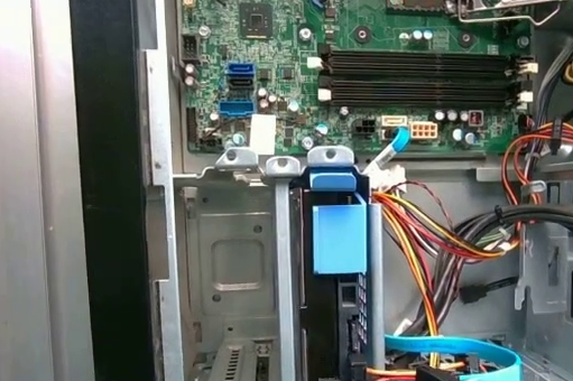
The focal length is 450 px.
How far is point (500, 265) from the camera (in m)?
0.344
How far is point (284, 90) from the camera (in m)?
0.298
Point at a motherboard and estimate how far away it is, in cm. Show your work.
Position in the image: (310, 49)
Endpoints: (181, 55), (527, 55)
Span in pixels = 527 − 181 = 346 px
True span ≈ 23.9 cm
Depth = focal length × true span / span in pixels = 450 × 23.9 / 346 = 31.1 cm
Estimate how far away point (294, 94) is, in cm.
29.9
